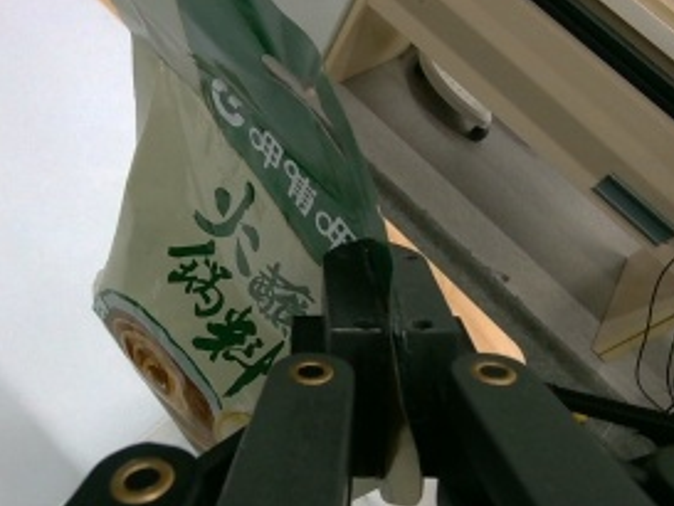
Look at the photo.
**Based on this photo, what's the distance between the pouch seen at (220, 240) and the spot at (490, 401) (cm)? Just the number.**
11.2

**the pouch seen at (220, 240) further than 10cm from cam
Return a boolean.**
True

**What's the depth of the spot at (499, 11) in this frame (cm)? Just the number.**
129.2

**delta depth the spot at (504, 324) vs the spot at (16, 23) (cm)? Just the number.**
100.1

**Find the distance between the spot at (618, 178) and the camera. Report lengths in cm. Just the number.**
132.4

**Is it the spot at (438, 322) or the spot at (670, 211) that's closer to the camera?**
spot at (438, 322)

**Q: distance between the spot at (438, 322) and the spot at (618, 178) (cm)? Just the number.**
142.5

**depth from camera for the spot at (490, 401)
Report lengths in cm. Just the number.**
6.4

